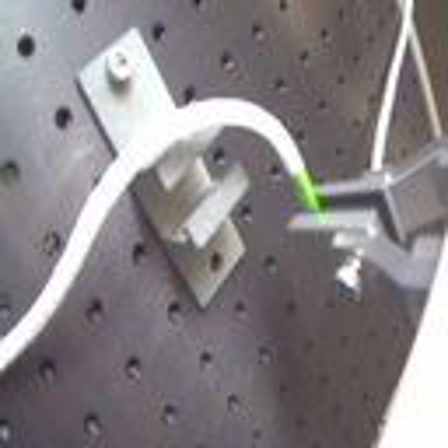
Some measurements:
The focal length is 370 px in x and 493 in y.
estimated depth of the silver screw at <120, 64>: 13.0 centimeters
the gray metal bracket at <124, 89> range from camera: 13.3 centimeters
